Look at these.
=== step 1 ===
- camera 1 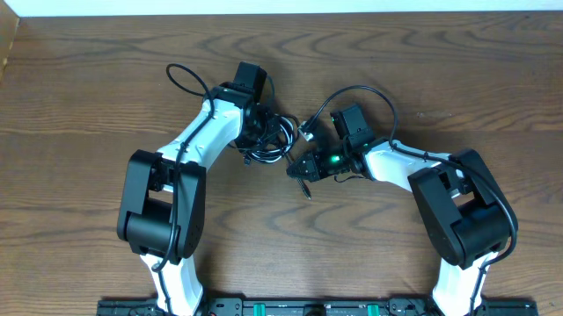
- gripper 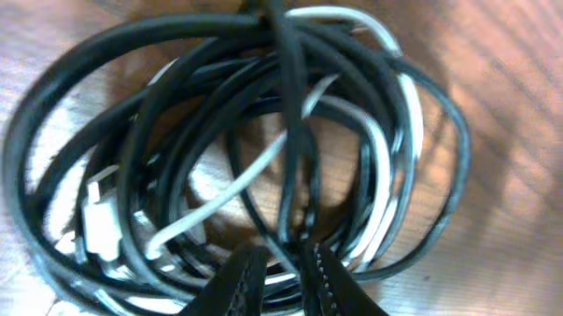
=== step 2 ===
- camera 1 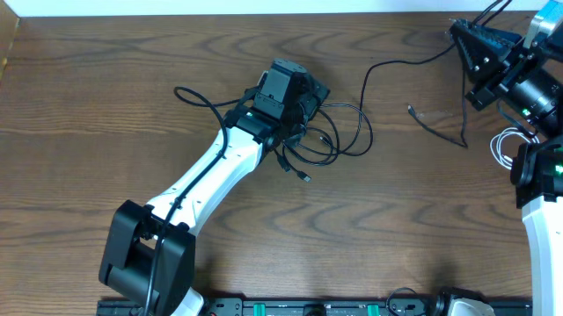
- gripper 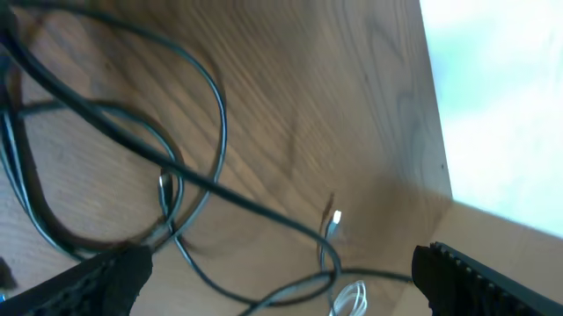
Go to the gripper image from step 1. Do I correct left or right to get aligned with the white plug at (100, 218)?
Left
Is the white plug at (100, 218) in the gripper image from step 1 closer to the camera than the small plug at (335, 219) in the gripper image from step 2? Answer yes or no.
Yes
